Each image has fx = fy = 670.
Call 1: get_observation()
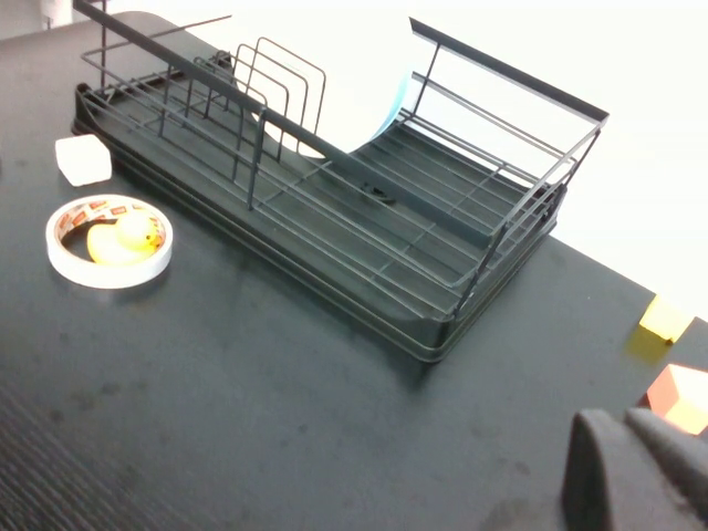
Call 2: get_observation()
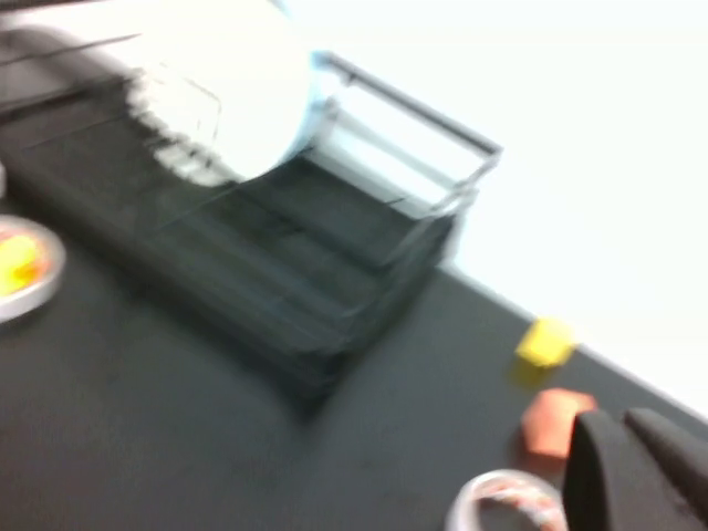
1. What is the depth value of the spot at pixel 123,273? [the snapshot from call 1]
In camera coordinates, the spot at pixel 123,273 has a depth of 50.5cm.
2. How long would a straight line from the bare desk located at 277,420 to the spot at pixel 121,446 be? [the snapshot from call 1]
A straight line from the bare desk located at 277,420 to the spot at pixel 121,446 would be 10.1cm long.
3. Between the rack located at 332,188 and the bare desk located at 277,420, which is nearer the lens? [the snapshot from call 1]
In the depth comparison of the bare desk located at 277,420 and the rack located at 332,188, the closer one is the bare desk.
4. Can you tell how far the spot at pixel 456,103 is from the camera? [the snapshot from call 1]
From where the picture was taken, the spot at pixel 456,103 is about 79.9cm away.
